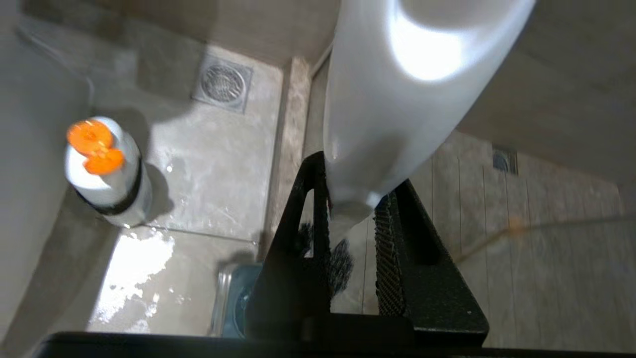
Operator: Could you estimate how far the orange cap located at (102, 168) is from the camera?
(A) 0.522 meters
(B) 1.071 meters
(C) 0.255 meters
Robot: (C) 0.255 meters
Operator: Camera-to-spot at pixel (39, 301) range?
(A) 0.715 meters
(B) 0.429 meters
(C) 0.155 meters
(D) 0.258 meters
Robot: (B) 0.429 meters
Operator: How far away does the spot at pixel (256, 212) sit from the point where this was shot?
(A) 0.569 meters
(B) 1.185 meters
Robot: (A) 0.569 meters
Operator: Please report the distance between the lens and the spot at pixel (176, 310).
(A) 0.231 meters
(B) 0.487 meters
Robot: (B) 0.487 meters
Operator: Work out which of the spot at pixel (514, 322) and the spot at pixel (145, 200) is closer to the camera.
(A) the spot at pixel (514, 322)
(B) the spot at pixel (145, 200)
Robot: (B) the spot at pixel (145, 200)
